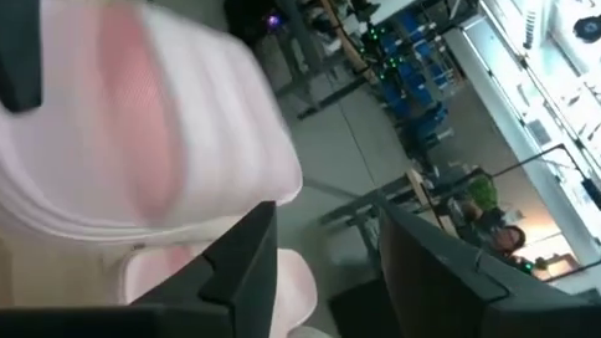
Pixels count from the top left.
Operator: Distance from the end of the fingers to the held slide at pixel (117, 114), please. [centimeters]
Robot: 8.1
